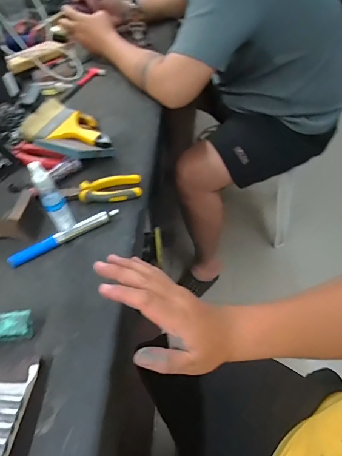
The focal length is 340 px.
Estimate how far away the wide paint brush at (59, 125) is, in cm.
69.9
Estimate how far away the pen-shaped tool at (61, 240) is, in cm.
54.8
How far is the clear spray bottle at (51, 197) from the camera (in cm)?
51.4
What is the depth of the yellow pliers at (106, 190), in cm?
60.0
